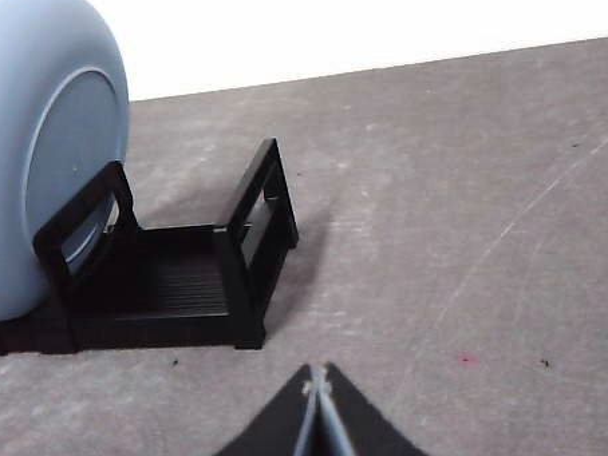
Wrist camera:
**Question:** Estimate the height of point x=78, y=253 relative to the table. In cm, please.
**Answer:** 4.2

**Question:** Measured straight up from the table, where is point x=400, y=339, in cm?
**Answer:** 0.0

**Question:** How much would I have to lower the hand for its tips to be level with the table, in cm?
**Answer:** 12.2

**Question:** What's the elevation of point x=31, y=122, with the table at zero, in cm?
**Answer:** 13.7

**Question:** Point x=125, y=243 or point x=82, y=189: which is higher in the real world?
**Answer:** point x=82, y=189

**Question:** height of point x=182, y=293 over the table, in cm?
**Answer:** 0.0

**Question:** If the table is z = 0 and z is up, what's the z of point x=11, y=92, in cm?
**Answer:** 15.4

